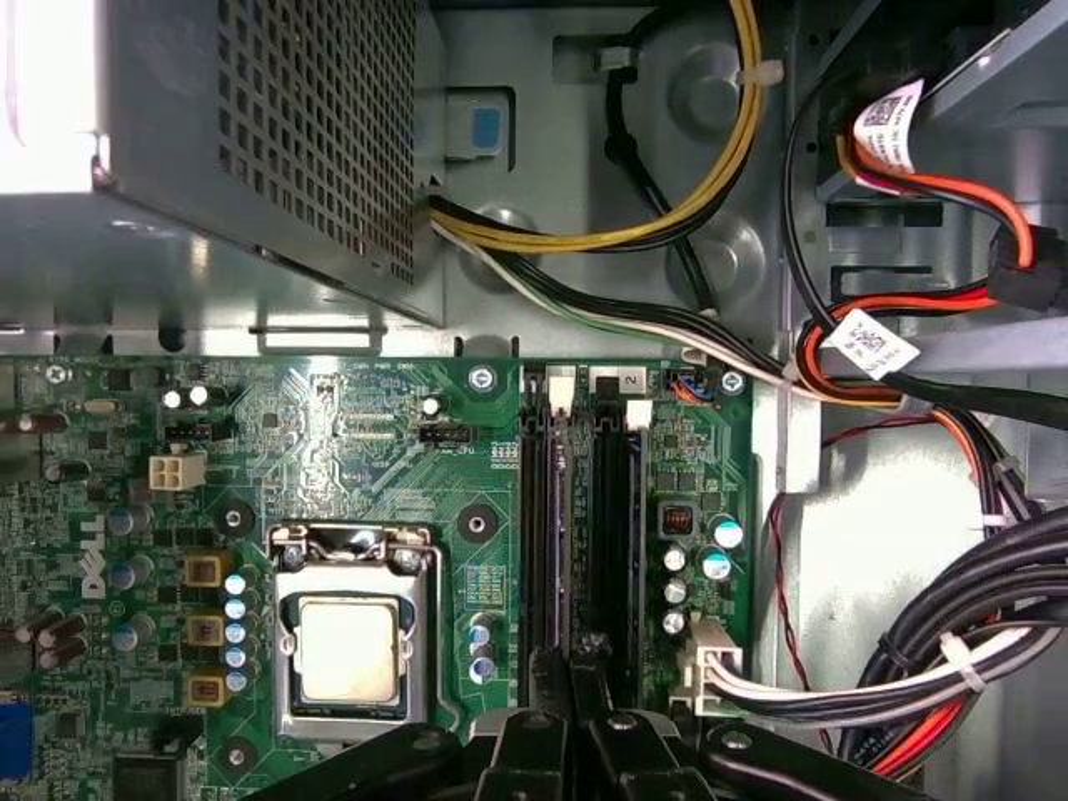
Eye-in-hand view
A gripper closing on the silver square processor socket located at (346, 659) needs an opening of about 3.1 centimeters.
